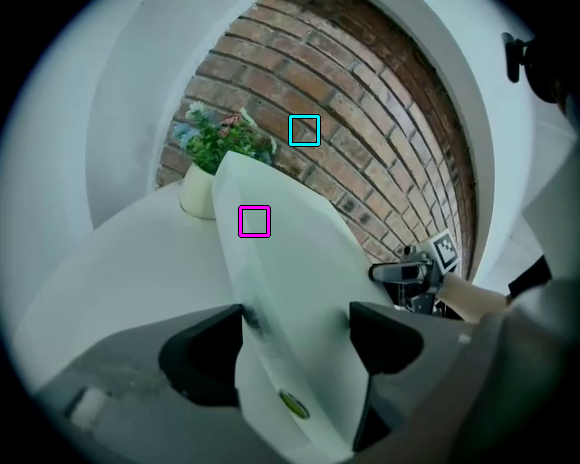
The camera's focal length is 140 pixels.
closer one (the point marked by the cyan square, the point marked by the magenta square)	The point marked by the magenta square
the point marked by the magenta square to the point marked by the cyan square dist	11.2 in
